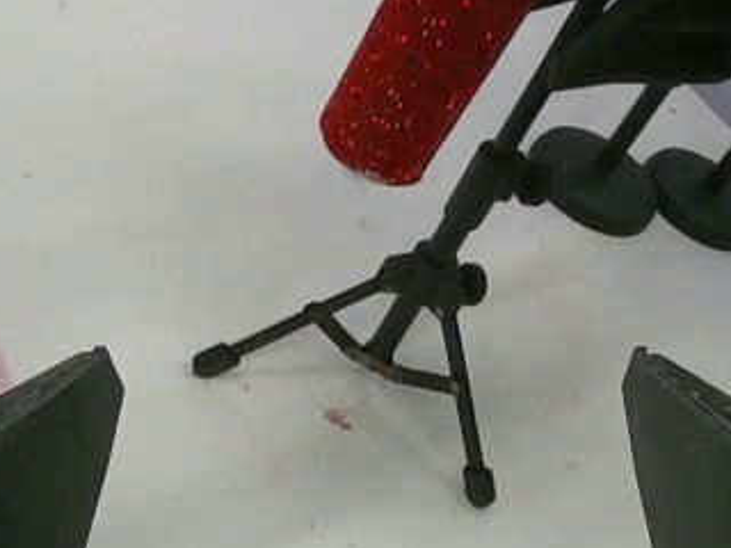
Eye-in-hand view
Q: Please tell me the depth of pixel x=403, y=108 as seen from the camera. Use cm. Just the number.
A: 26.5
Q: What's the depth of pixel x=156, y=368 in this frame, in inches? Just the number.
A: 17.6
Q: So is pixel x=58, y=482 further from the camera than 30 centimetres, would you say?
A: No
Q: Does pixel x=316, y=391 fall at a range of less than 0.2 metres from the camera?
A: No
